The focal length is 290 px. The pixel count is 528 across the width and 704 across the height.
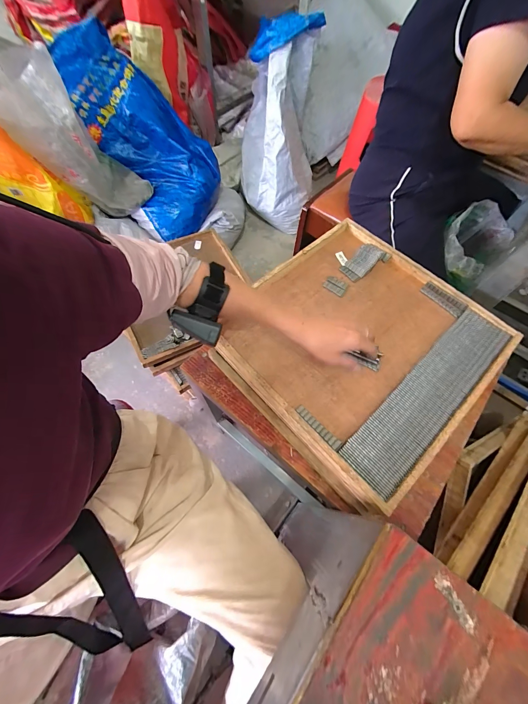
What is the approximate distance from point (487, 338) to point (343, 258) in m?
0.299

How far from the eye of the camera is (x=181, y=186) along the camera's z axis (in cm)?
121.1

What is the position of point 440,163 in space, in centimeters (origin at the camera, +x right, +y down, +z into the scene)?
(40.7, -43.5, 66.3)

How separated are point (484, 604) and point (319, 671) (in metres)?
0.146

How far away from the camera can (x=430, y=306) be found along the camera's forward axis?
55.4cm

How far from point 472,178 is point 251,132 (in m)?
1.063

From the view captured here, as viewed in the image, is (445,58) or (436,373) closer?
(436,373)

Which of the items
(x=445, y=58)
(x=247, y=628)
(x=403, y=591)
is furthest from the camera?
(x=445, y=58)

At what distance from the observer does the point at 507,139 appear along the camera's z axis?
562 mm

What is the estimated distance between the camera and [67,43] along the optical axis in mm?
1100

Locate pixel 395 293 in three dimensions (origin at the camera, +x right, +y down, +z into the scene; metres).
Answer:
(0.262, -0.117, 0.575)

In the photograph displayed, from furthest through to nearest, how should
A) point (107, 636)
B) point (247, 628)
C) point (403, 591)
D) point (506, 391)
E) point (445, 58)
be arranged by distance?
1. point (506, 391)
2. point (445, 58)
3. point (107, 636)
4. point (247, 628)
5. point (403, 591)

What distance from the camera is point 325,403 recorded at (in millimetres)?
458

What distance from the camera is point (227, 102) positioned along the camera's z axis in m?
1.623

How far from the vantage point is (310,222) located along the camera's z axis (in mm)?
982

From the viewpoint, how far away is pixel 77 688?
402 millimetres

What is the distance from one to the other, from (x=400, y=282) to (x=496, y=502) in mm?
426

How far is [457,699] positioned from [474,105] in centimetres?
83.3

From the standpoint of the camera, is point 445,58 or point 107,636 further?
point 445,58

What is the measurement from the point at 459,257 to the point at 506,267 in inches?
11.78

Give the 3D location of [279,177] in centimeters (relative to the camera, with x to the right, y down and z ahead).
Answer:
(7.1, -79.5, 131.0)

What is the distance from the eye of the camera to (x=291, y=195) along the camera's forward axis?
1.398 meters
